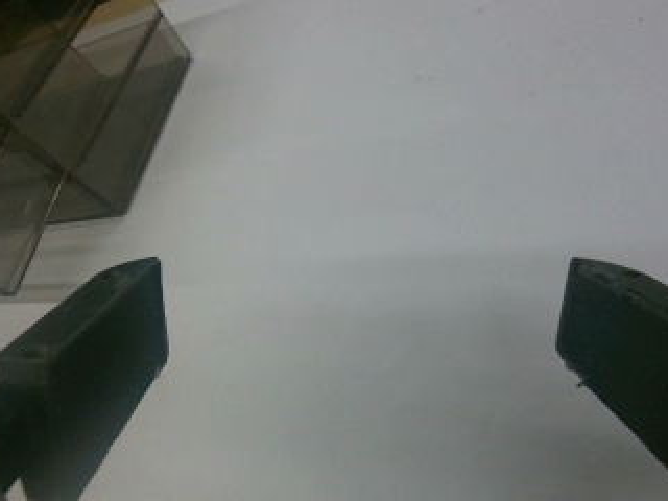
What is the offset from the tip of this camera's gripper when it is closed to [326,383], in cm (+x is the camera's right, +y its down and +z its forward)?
(-0.8, 3.9, 4.4)

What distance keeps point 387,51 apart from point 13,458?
0.234 metres

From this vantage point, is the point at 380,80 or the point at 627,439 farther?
the point at 380,80

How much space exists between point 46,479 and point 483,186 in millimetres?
160

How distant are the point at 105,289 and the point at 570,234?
142 millimetres

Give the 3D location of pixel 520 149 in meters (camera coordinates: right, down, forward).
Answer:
(0.073, -0.040, 0.179)

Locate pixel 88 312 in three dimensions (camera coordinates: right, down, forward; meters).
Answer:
(-0.039, 0.010, 0.071)

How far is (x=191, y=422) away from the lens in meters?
0.166

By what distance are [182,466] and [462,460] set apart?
0.313ft

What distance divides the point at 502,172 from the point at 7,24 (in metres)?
0.219

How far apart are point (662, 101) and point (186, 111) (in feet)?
0.787

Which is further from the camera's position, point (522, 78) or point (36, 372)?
point (522, 78)

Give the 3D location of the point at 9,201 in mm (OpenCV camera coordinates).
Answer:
(-141, -21, 191)

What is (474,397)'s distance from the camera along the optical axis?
138 mm

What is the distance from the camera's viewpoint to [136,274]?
0.276ft

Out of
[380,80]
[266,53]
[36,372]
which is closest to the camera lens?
[36,372]

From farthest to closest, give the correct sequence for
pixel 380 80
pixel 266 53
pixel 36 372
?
pixel 266 53 → pixel 380 80 → pixel 36 372

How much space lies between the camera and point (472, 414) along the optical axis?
13.6 cm

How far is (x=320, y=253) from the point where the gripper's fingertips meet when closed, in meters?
0.074

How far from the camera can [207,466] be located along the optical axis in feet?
0.508

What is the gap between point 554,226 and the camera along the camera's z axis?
0.518 ft

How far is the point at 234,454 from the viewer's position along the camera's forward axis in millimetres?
154

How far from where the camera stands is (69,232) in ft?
0.836

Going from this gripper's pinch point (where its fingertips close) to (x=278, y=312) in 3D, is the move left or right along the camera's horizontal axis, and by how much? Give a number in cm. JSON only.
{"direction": "left", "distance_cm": 2.7}

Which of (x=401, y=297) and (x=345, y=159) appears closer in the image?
(x=401, y=297)

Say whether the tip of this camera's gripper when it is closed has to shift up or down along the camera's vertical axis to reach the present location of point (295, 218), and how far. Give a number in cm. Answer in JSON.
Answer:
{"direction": "up", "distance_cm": 2.1}

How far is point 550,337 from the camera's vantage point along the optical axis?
0.140 m
